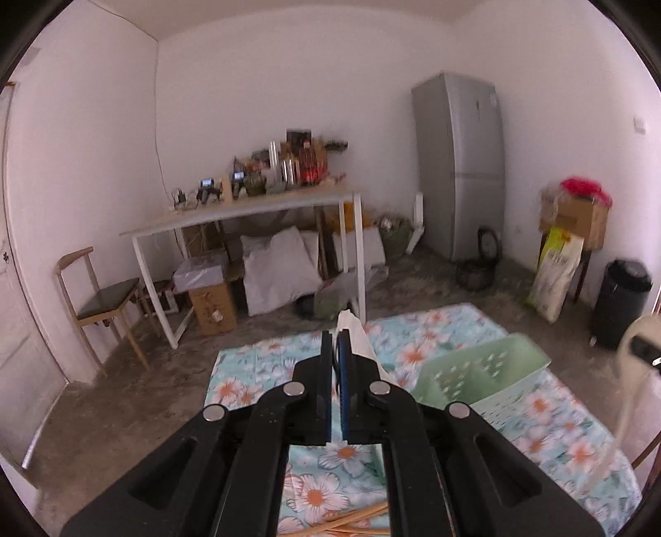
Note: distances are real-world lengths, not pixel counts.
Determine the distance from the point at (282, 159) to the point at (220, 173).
About 89 centimeters.
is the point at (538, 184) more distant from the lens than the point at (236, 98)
Nope.
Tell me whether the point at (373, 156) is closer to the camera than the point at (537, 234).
Nope.
